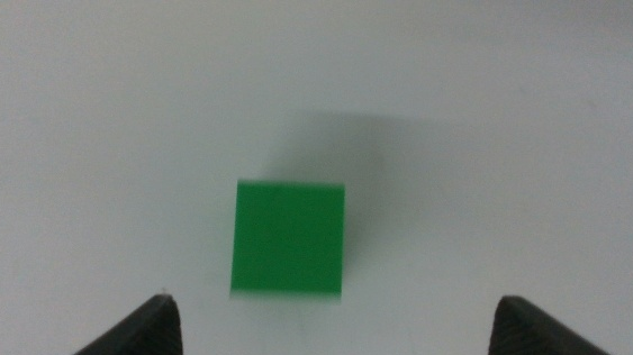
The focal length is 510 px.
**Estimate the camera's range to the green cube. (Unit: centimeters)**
23.2 centimetres.

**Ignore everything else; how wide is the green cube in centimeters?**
4.8 centimetres.

